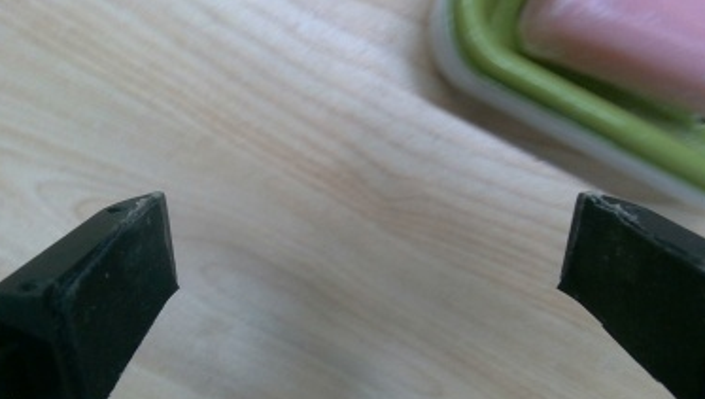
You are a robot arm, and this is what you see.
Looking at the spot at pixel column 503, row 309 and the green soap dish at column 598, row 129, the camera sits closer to the green soap dish at column 598, row 129.
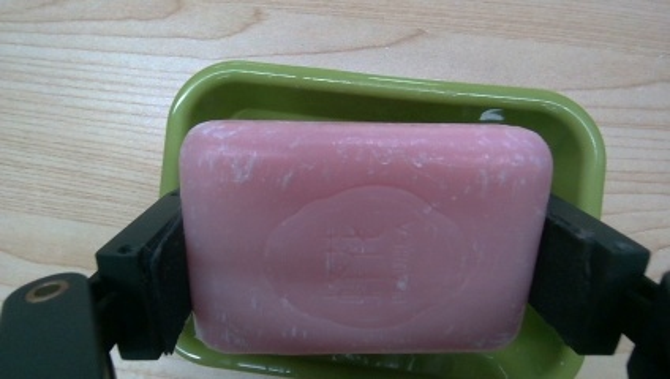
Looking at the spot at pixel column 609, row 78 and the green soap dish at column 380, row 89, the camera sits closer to the green soap dish at column 380, row 89.
